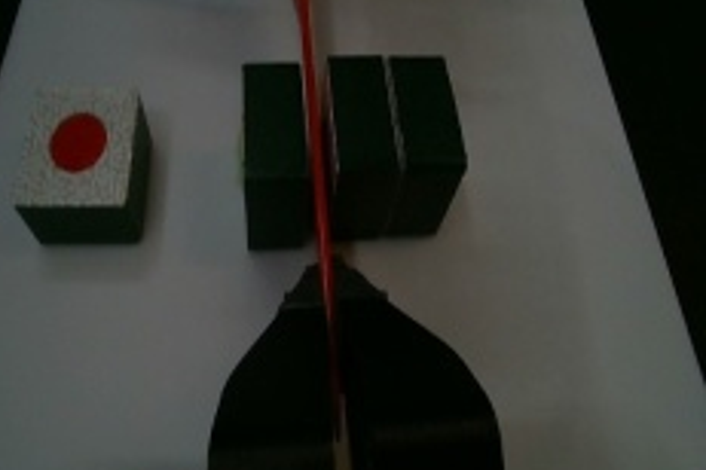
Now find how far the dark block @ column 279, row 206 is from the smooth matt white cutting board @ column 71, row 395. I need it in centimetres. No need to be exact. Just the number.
8
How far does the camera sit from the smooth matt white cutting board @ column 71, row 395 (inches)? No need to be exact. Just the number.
6
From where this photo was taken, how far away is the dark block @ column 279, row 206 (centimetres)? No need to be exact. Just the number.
15
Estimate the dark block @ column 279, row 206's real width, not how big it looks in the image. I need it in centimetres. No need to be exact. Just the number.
2
